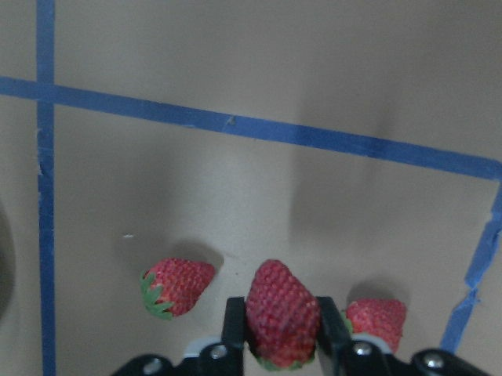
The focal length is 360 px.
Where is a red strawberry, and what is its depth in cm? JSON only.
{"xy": [283, 312], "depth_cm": 13.0}
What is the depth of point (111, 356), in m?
0.234
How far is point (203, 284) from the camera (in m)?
0.194
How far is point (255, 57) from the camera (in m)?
0.171
